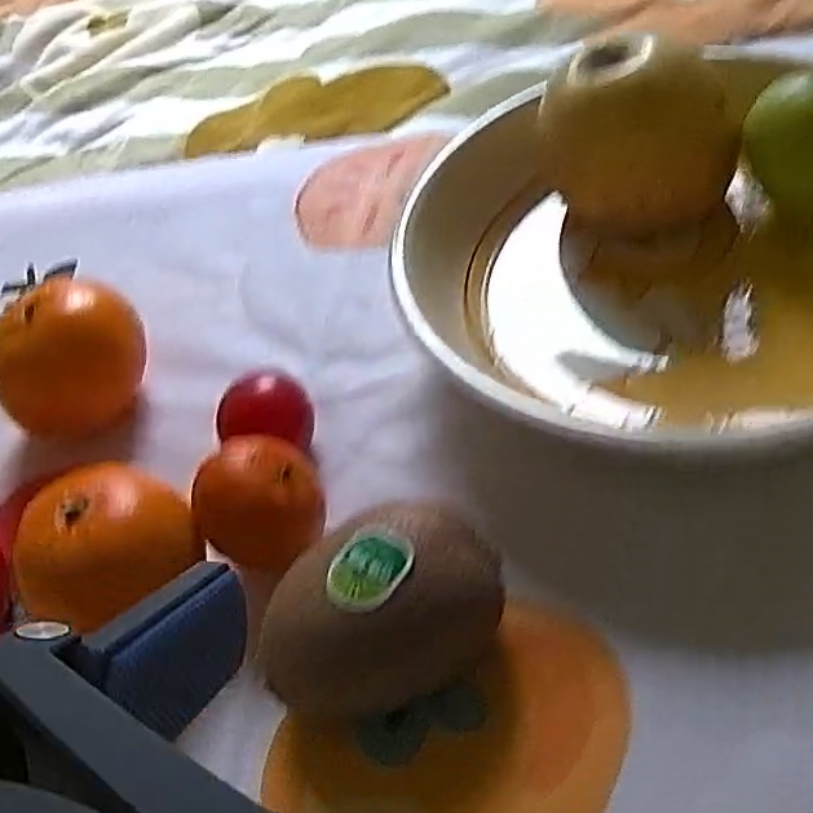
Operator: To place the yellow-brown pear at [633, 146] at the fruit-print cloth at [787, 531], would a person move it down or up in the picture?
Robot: Down
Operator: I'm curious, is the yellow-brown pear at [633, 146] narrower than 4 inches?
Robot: Yes
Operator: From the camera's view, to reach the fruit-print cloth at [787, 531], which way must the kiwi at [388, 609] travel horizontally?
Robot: Right
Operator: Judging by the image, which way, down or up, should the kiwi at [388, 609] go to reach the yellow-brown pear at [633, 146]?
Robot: Up
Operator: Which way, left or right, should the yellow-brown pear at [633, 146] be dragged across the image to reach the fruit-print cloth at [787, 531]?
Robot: Right
